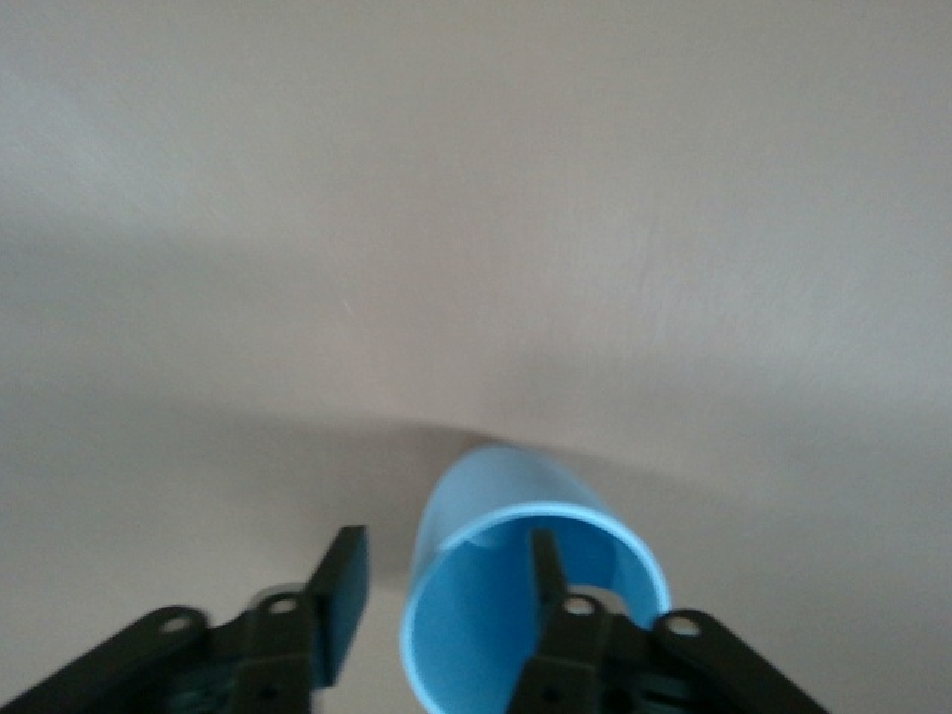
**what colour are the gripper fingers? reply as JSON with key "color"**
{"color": "black"}

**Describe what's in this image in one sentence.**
A black two-fingered gripper is reaching toward a light blue cup on a plain grey surface, with one finger over the cup's opening.

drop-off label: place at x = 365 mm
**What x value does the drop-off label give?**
365 mm

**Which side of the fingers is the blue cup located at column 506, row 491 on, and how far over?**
Something like 1.8 centimeters right.

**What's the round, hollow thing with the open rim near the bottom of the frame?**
It's a cup.

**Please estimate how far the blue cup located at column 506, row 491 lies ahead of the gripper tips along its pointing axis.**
Approximately 1.0 centimeters.

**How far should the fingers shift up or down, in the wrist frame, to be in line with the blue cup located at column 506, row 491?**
It's 2.3 centimeters up.

